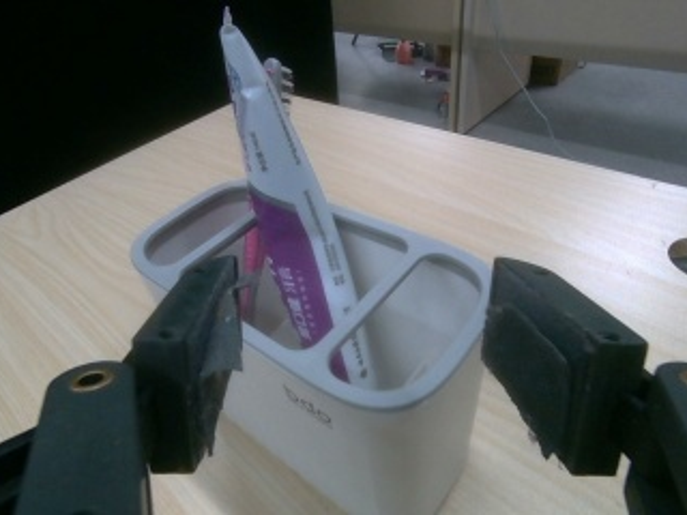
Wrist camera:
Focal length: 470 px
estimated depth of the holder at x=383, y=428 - 0.14 metres
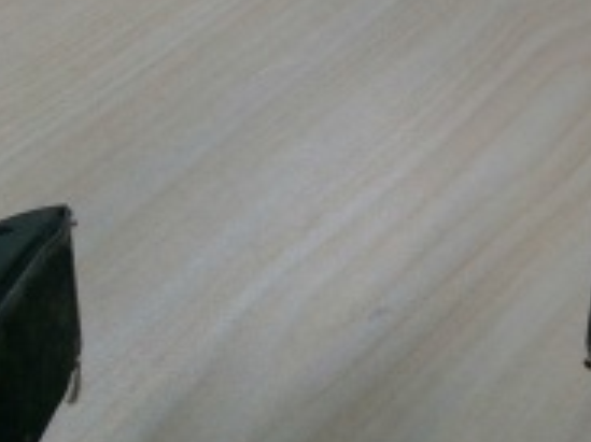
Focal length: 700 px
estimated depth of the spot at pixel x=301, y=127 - 0.16 metres
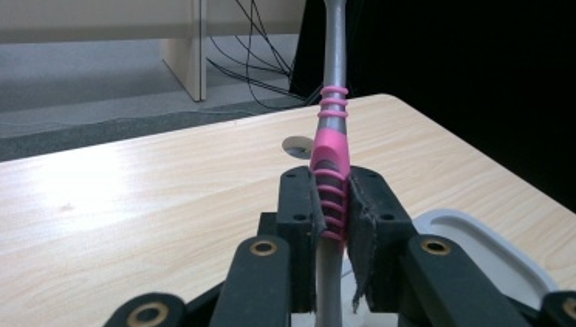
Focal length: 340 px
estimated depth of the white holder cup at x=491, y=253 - 0.18 metres
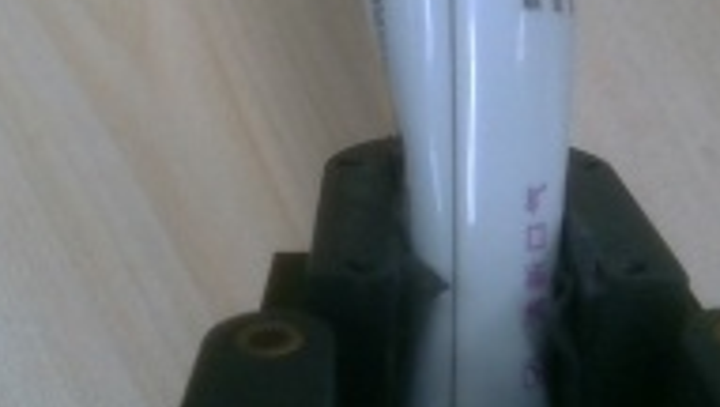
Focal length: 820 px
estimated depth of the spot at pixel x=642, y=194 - 0.15 metres
